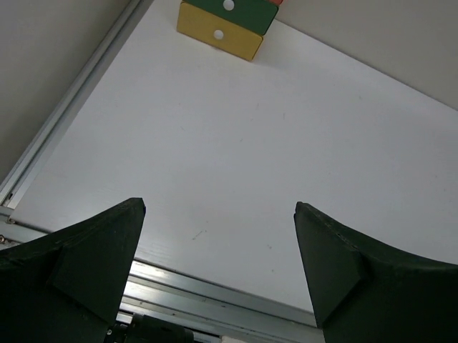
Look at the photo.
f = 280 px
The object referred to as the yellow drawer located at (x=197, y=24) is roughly 182 millimetres long.
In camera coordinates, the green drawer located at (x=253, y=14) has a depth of 547 millimetres.
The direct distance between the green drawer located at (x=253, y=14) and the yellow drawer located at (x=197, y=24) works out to 125 millimetres.
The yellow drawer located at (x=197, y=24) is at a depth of 597 millimetres.
